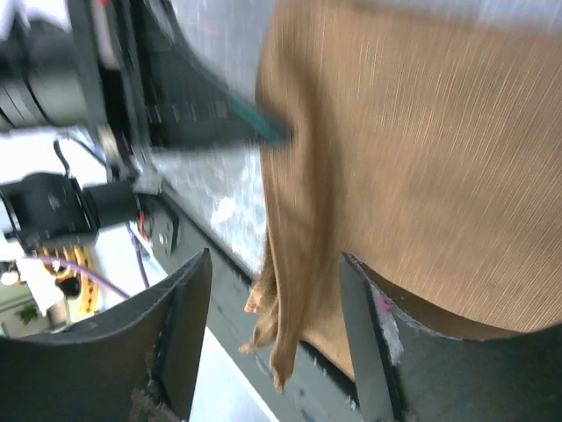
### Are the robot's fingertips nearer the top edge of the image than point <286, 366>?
Yes

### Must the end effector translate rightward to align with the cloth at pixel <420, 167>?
Yes

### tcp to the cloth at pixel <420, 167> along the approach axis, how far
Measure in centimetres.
5.9 centimetres

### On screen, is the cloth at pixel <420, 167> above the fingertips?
Yes

